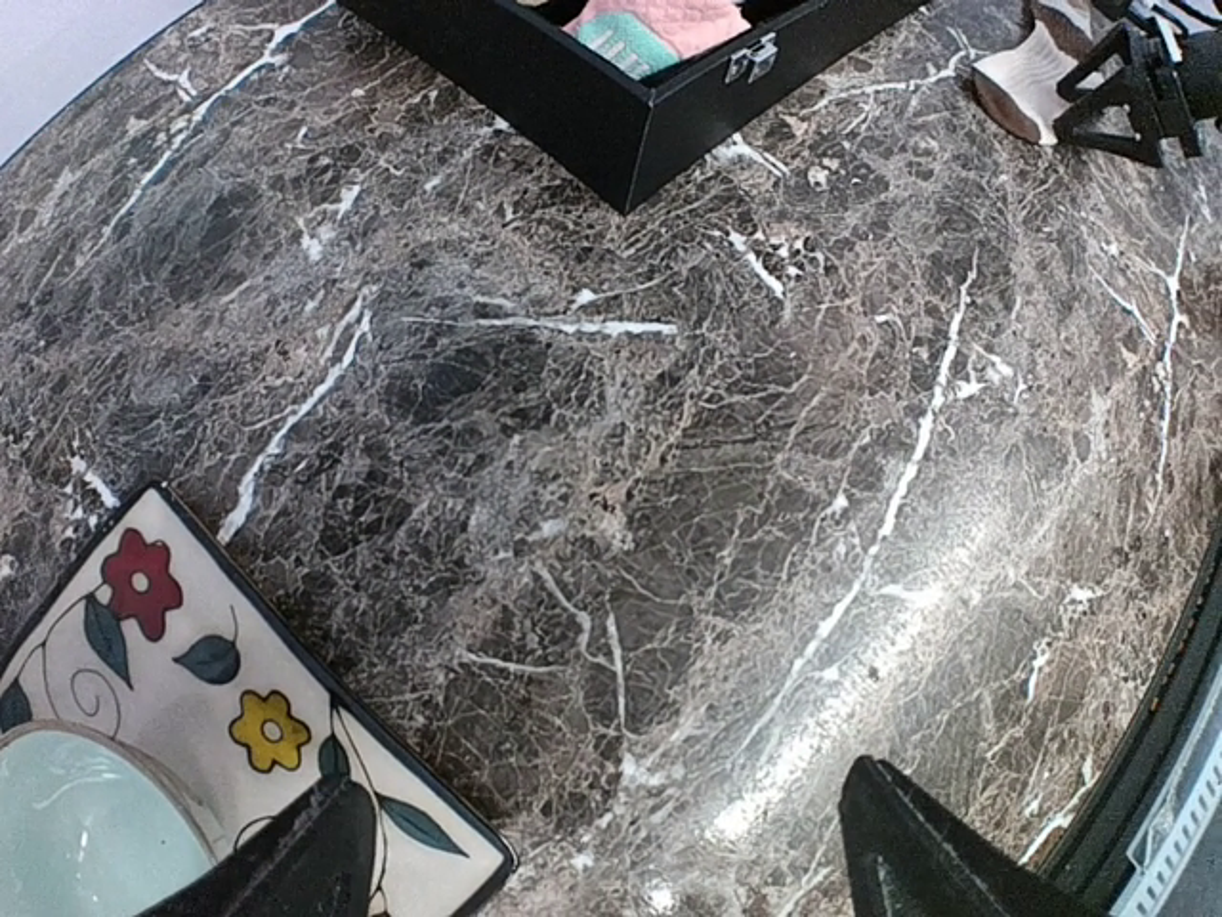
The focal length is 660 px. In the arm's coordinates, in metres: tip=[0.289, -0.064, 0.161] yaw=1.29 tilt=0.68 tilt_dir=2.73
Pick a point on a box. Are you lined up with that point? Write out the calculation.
Box: pixel (625, 134)
Going straight down, the gripper lands at: (568, 703)
Error right in the image: about 0.022 m
Error up in the image: about 0.213 m
Image right, in the arm's axes = (cos(yaw), sin(yaw)) = (cos(1.29), sin(1.29)) = (0.277, 0.961)
Image up, in the arm's axes = (-sin(yaw), cos(yaw)) = (-0.961, 0.277)
Move = error right * image right + error up * image up = 0.022 * (0.277, 0.961) + 0.213 * (-0.961, 0.277) = (-0.199, 0.080) m
Target = tip + move = (0.289, -0.064) + (-0.199, 0.080) = (0.090, 0.016) m
Length of the move = sqrt((-0.199)^2 + 0.080^2) = 0.214 m
Lined up (within 0.02 m)? 0.214 >= 0.02, so no
